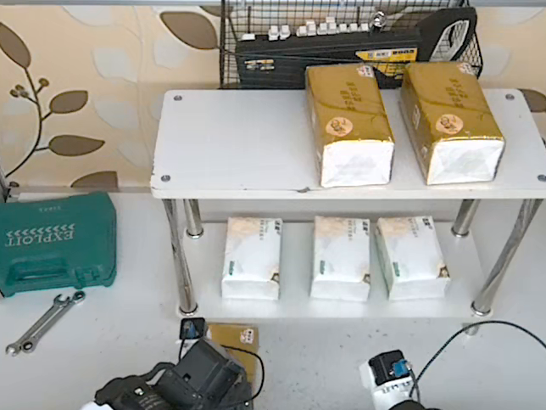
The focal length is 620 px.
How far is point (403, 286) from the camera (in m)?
0.96
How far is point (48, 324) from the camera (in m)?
1.04
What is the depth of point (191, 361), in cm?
64.7
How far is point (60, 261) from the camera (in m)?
1.06
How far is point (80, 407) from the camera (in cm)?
56.8
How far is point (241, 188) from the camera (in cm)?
75.5
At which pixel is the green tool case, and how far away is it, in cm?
(66, 242), 108.8 cm
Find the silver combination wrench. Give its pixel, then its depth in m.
(25, 345), 1.012 m
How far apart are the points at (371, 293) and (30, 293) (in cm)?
58.0
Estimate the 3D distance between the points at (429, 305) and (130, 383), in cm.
54.6
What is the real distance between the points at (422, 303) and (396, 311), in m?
0.04
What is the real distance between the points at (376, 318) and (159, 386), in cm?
44.0
